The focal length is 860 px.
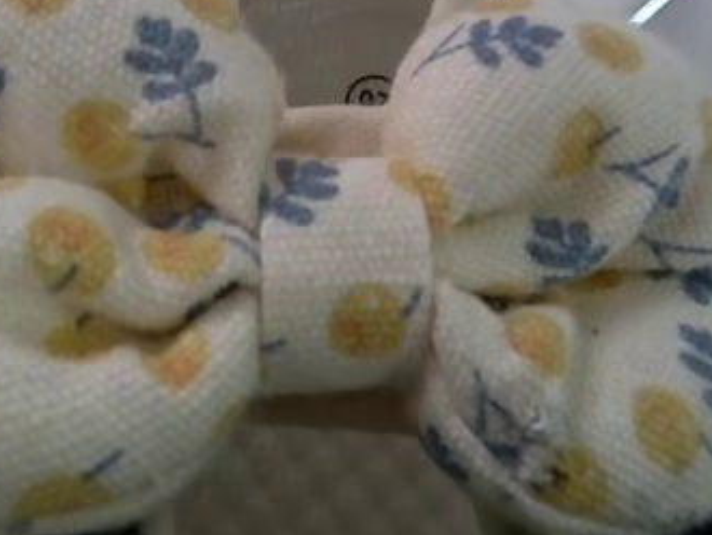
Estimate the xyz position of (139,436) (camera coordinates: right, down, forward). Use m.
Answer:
(-0.014, 0.011, 0.054)

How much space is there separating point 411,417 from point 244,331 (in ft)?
0.052

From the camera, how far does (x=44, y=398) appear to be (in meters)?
0.052

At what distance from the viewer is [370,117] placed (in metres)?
0.066

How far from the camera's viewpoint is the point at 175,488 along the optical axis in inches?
2.25

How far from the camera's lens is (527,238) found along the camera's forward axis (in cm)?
5.8

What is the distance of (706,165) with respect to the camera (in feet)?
0.199

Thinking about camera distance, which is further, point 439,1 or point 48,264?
point 439,1

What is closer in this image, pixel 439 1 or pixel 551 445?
pixel 551 445

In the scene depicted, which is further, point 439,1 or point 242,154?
point 439,1

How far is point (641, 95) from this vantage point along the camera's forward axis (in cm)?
5.8

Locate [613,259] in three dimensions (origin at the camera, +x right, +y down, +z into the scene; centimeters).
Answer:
(1.8, -0.1, 6.1)

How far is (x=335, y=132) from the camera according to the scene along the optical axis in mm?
65

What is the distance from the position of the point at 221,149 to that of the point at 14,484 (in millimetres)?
25

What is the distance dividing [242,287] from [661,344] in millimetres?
28

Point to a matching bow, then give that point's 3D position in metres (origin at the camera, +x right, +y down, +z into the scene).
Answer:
[257, 257], at (-0.006, -0.001, 0.055)

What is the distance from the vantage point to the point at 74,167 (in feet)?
0.180
